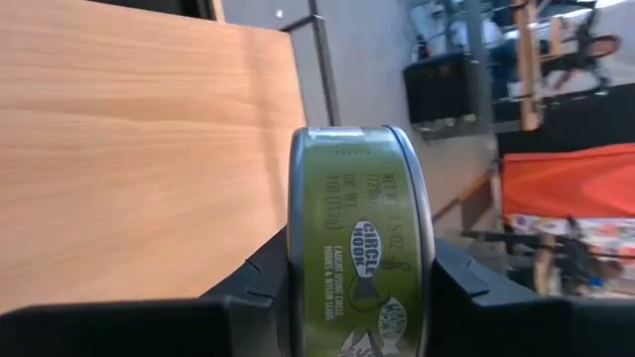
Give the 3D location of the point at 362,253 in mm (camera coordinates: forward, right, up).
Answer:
(76, 10, -18)

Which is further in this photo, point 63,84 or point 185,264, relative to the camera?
point 185,264

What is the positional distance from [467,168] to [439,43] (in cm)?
157.2

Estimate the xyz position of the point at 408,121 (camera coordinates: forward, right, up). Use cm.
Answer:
(270.7, 72.3, 48.3)

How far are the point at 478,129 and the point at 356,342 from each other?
2.879 m

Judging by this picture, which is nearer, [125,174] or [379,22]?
[125,174]

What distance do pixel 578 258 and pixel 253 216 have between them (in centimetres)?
366.4

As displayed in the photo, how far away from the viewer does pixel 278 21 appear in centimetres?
162.0

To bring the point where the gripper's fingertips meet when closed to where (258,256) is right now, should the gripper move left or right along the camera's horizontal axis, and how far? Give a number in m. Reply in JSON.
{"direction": "left", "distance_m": 0.026}

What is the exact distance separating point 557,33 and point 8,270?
3257 millimetres

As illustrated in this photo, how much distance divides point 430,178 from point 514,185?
1895 millimetres

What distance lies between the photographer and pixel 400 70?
2.616m

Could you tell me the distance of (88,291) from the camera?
0.513 ft

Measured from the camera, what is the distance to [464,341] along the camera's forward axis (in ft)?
0.202

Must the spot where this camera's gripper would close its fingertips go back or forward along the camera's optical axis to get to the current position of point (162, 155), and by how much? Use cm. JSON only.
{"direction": "forward", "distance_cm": 7.7}

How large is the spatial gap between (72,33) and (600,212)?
4.904m

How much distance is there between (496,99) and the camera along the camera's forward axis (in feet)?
8.564

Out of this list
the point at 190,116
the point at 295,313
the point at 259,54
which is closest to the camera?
the point at 295,313

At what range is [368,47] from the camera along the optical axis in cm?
226.2

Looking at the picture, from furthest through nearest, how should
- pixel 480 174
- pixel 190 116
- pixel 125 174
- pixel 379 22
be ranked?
pixel 480 174 → pixel 379 22 → pixel 190 116 → pixel 125 174

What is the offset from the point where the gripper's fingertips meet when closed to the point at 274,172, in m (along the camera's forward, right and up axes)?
(0.143, -0.048, 0.024)

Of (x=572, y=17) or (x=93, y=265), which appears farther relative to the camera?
(x=572, y=17)

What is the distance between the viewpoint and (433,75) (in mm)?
2525

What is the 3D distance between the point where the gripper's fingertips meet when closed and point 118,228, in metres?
0.132

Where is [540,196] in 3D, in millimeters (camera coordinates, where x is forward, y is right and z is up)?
(4015, 2742, -227)

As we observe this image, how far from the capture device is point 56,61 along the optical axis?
14.9cm

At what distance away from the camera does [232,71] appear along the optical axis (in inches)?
8.82
